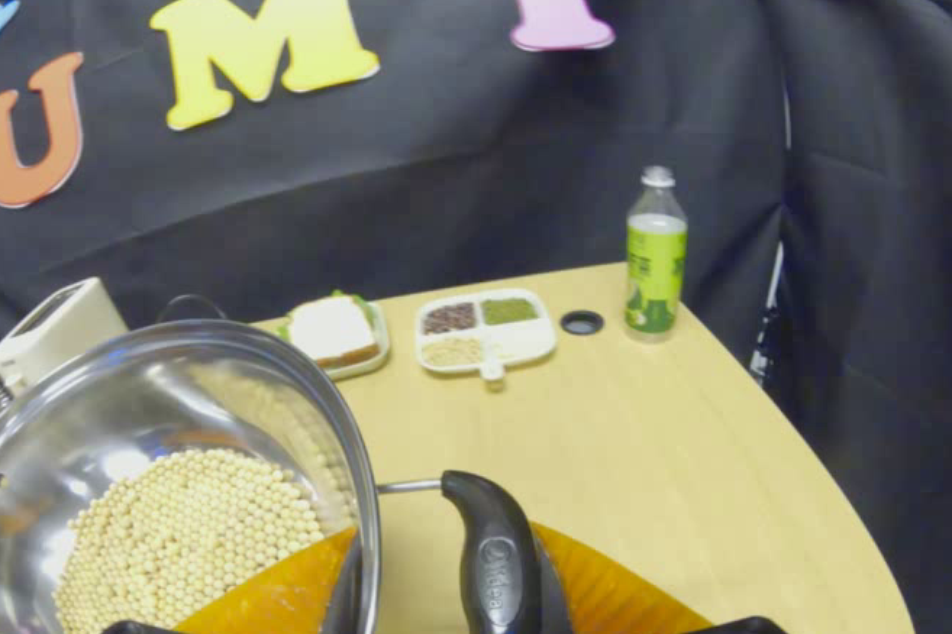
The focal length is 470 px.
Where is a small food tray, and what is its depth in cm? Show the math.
Pixel: (462, 343)
Endpoints: (415, 347), (552, 325)
Size in pixels = √((552 - 415)² + (347 - 325)²) = 139 px
Actual size ≈ 16.7 cm
Depth = focal length · actual size / size in pixels = 470 · 16.7 / 139 = 56.5 cm
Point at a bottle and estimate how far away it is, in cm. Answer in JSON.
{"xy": [655, 220], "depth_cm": 41.7}
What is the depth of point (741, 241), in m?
0.752
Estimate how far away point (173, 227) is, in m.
0.711
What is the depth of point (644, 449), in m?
0.373
